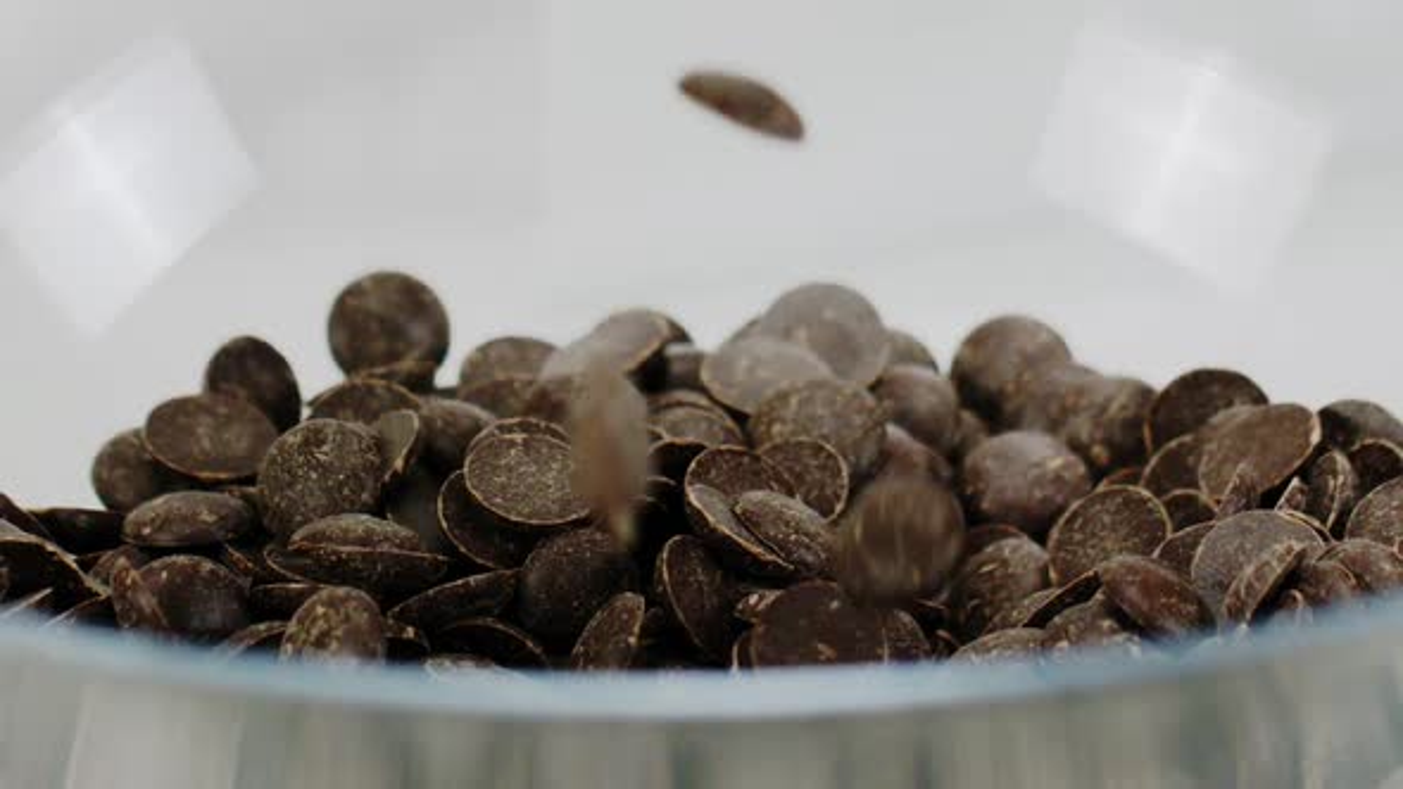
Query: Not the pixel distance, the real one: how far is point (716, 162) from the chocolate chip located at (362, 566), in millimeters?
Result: 102 millimeters
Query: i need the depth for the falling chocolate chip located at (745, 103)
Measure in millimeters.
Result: 314 millimeters
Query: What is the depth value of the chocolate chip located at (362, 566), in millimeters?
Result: 246 millimeters
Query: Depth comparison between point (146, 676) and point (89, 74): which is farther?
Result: Point (89, 74)
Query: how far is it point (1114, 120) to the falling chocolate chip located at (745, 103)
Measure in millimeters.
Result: 47 millimeters
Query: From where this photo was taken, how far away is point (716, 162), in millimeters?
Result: 330 millimeters
